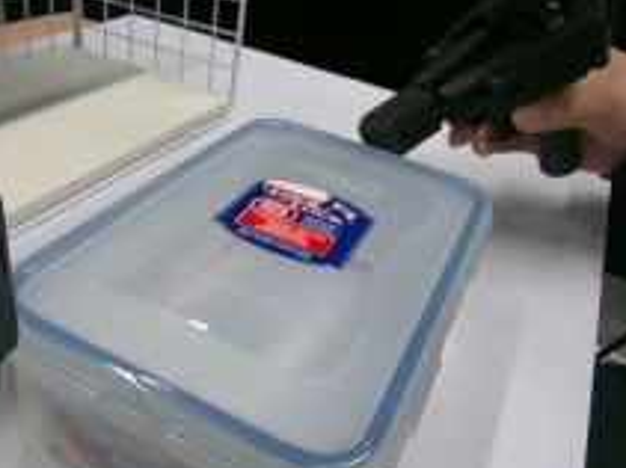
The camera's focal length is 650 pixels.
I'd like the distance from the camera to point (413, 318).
About 213 mm.
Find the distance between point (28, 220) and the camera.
About 324 mm.
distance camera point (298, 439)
About 165 mm.
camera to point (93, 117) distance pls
About 418 mm.
